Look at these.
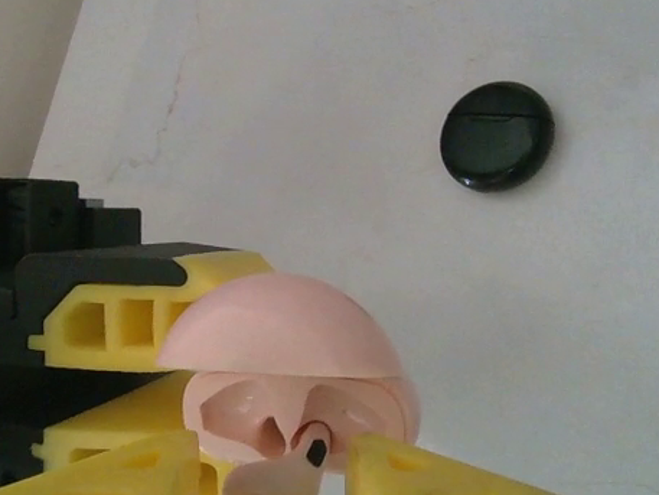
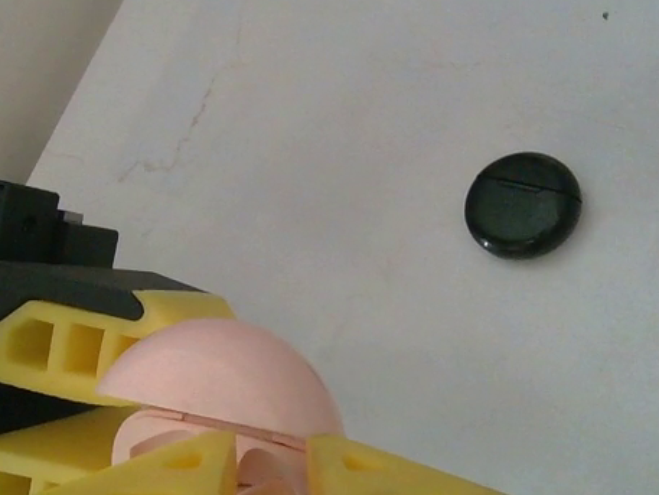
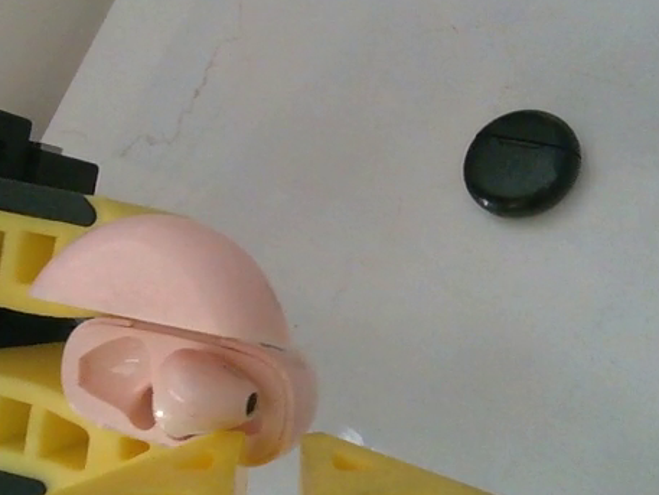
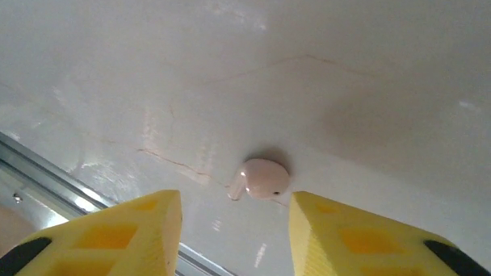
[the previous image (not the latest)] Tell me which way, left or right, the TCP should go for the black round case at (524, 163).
right

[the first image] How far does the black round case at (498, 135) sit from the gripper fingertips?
~20.2 cm

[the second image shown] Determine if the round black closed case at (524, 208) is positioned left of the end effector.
no

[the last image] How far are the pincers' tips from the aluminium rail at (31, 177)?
~23.3 cm

